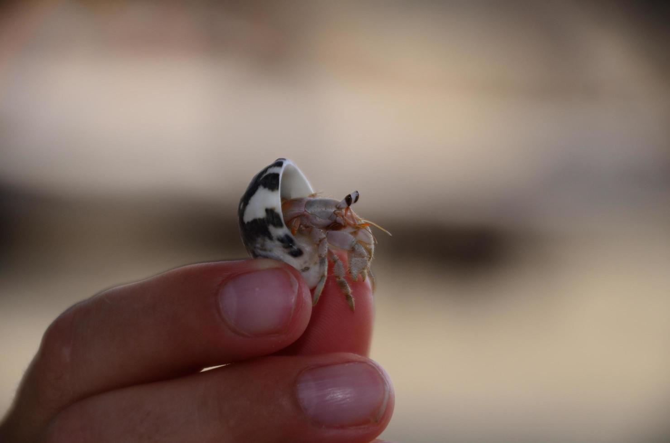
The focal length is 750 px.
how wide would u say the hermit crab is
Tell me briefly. Somewhere near 0.016 meters.
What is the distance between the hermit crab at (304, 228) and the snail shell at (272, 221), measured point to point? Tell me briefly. Estimated: 0.013 meters.
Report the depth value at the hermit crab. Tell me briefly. Estimated at 0.125 meters.
